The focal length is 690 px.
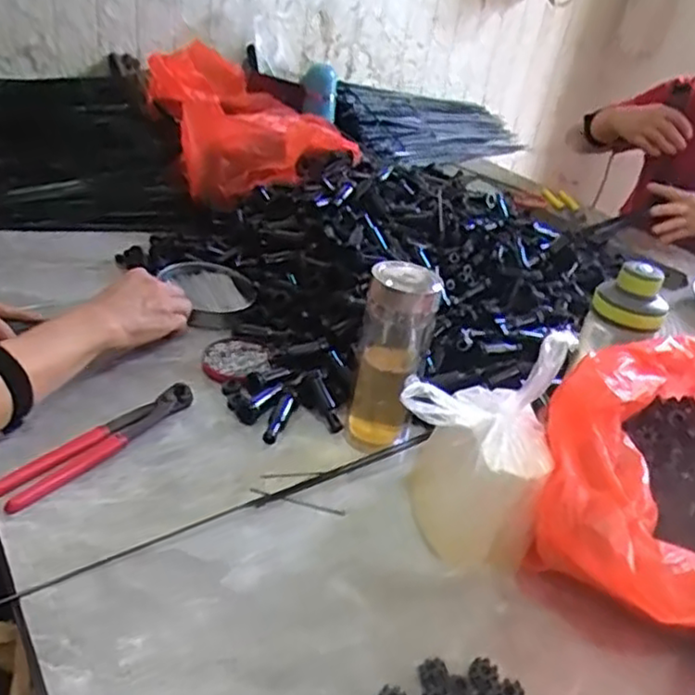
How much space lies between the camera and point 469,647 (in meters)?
0.491

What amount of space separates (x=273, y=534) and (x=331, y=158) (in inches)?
29.11

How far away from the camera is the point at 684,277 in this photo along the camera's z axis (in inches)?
45.99

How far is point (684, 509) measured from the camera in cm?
55.7

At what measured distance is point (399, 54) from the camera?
1743 millimetres

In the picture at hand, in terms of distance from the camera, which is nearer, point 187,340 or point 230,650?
point 230,650

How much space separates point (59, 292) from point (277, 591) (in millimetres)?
508

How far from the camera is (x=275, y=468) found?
630 millimetres

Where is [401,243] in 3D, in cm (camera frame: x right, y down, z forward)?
(7.3, -14.1, 94.0)

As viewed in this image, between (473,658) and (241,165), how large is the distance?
2.546 feet

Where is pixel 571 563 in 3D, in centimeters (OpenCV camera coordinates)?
(16.1, 15.5, 49.9)

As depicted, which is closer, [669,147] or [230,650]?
[230,650]

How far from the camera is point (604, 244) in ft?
4.099

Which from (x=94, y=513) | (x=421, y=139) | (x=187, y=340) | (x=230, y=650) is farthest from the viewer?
(x=421, y=139)

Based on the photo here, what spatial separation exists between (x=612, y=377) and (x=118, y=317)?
47.0 cm

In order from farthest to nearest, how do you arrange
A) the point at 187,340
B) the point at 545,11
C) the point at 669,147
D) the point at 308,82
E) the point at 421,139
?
the point at 545,11, the point at 421,139, the point at 308,82, the point at 669,147, the point at 187,340

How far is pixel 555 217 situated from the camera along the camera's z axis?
1373 millimetres

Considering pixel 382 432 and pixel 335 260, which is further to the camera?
pixel 335 260

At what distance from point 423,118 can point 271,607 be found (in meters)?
1.447

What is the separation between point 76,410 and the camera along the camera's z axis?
2.131 feet

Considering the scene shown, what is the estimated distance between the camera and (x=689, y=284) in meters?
1.140

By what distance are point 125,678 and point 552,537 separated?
30.9cm

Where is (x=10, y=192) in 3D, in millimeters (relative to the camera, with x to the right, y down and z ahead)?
(-498, -229, 1027)
